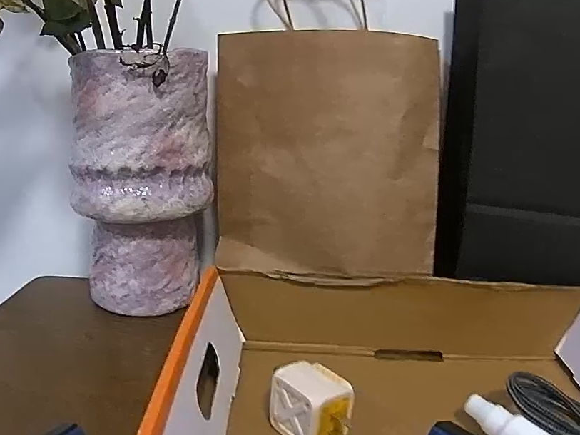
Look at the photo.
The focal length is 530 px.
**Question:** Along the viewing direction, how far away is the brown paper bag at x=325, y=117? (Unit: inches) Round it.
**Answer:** ~18 in

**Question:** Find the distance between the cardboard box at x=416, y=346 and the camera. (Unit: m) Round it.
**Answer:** ~0.43 m

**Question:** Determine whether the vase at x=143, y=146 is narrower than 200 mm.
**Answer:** yes

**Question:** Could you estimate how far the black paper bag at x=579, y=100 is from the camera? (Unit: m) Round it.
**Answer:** ~0.36 m

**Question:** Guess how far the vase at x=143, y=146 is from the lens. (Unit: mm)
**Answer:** ~415 mm

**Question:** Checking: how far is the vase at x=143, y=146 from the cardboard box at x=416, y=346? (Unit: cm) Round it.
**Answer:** ~28 cm

